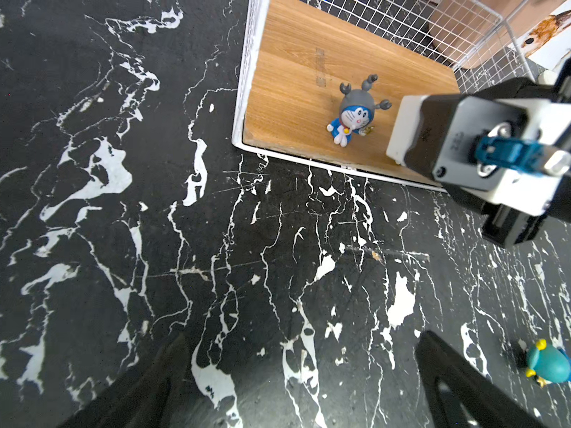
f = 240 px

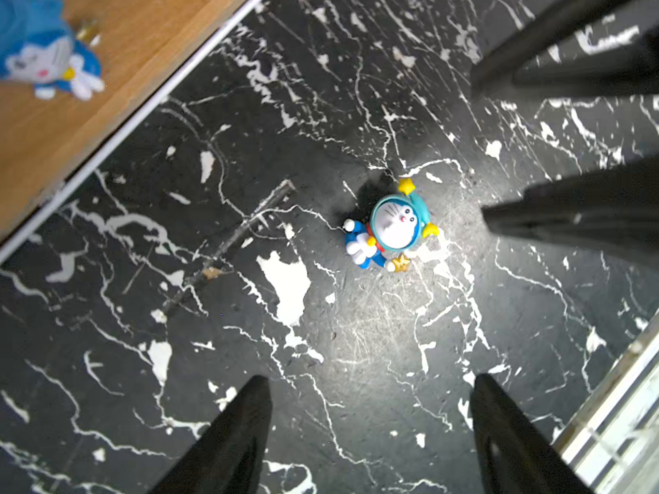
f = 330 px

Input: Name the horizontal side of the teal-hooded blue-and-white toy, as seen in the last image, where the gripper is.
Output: right
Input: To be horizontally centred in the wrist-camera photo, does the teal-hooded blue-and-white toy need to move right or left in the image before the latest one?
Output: left
